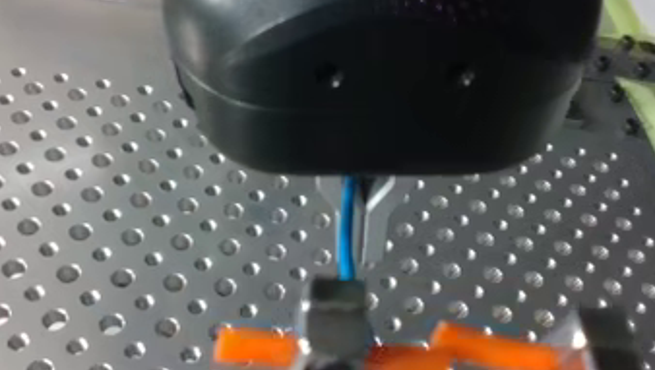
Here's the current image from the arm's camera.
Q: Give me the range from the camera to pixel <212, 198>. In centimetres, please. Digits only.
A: 26.4
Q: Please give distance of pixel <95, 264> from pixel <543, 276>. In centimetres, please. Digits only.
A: 19.7
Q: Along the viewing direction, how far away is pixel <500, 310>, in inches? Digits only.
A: 10.2
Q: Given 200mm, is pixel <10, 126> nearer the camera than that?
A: no
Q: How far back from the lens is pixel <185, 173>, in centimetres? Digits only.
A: 27.1
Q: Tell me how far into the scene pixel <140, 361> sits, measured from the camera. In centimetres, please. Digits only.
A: 21.0
